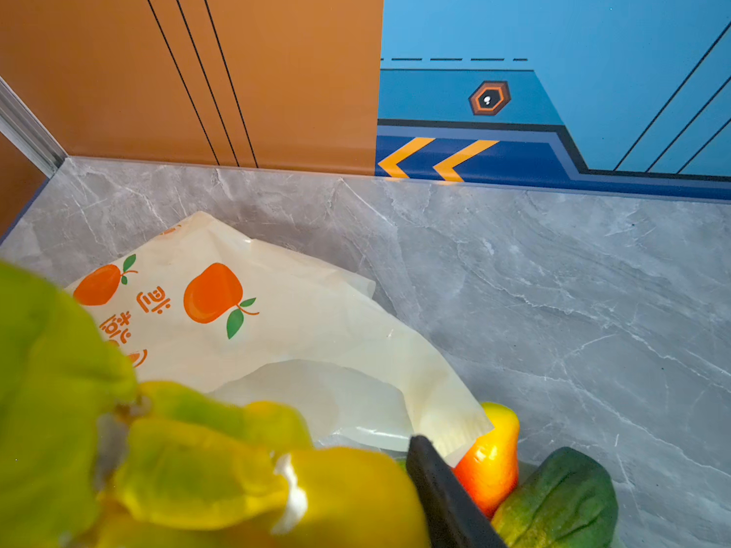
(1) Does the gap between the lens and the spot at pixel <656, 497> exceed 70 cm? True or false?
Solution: False
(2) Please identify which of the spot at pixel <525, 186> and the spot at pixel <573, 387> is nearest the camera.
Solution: The spot at pixel <573, 387>
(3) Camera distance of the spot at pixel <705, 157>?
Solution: Approx. 47.7 cm
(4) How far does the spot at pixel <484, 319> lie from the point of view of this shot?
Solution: Approx. 40.8 cm
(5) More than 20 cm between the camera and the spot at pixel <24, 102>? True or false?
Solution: True
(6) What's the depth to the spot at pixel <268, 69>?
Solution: Approx. 41.3 cm
